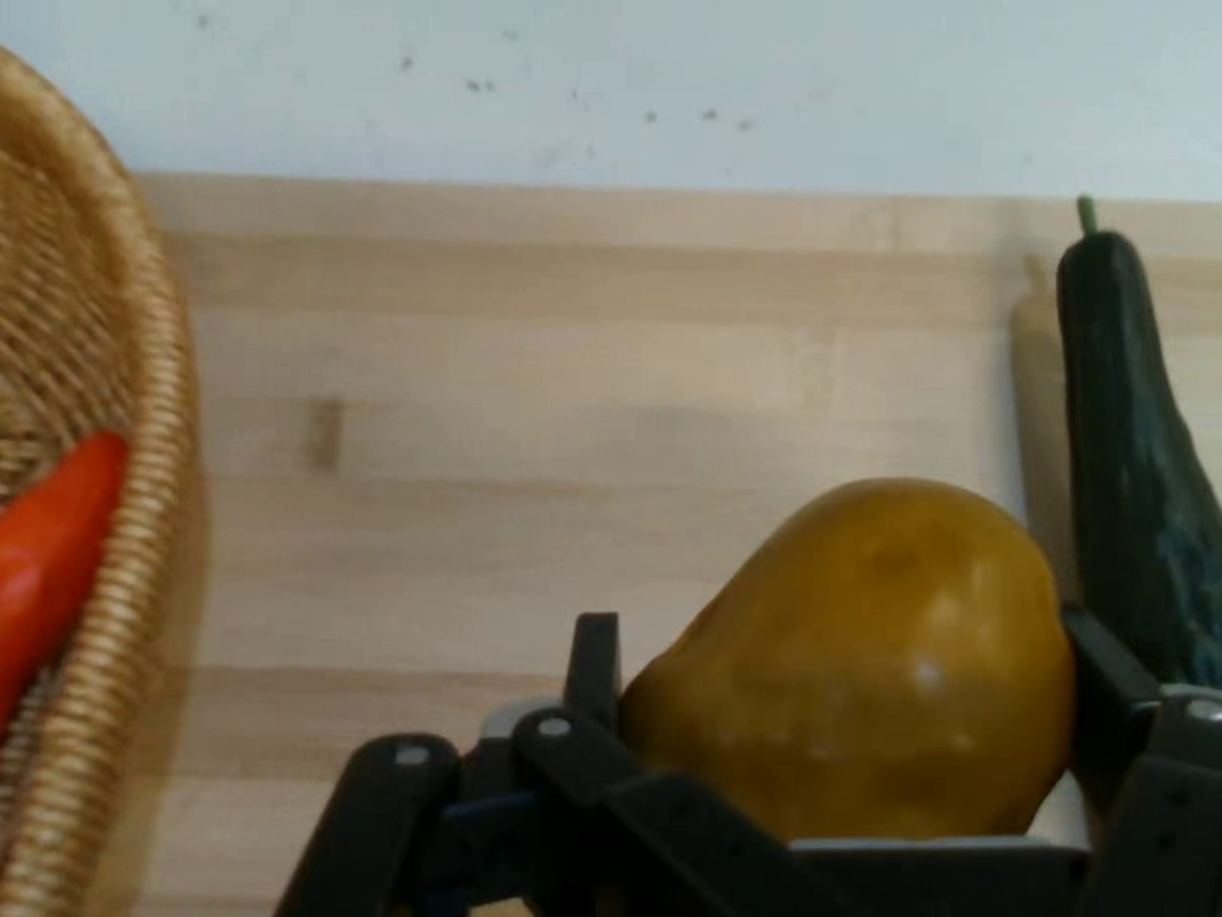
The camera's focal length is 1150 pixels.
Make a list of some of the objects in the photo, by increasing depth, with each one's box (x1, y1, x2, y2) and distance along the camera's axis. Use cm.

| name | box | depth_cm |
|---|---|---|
| red pepper | [0, 434, 126, 734] | 23.4 |
| green cucumber | [1058, 199, 1222, 688] | 24.3 |
| wicker basket | [0, 48, 197, 917] | 27.5 |

